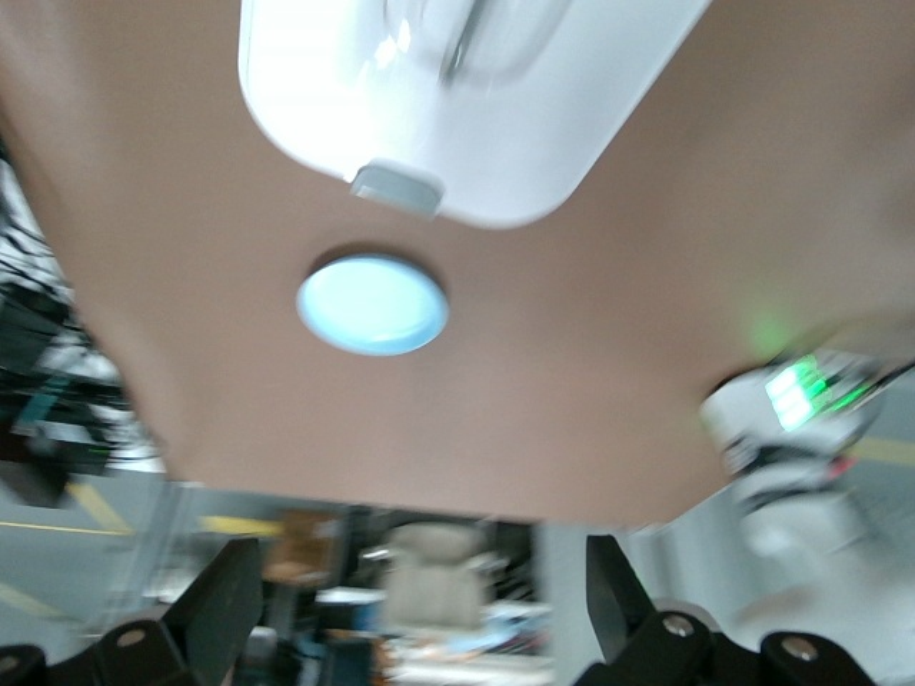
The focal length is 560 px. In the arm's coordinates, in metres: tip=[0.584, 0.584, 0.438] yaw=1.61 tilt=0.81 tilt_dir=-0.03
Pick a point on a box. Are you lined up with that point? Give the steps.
Box: pixel (542, 130)
Spot straight below the gripper: (467, 71)
Gap right in the picture ≈ 0.050 m
Gap up in the picture ≈ -0.040 m
Picture right, in the arm's axes = (cos(yaw), sin(yaw)) = (cos(1.61), sin(1.61)) = (-0.039, 0.999)
Picture up, in the arm's axes = (-sin(yaw), cos(yaw)) = (-0.999, -0.039)
Move = gap right × picture right + gap up × picture up = 0.050 × (-0.039, 0.999) + (-0.040) × (-0.999, -0.039) = (0.038, 0.052) m
Target = tip + move = (0.584, 0.584) + (0.038, 0.052) = (0.622, 0.636) m
Distance to move = √(0.038² + 0.052²) = 0.064 m
Lined up (within 0.02 m)? 0.064 ≥ 0.02, so no
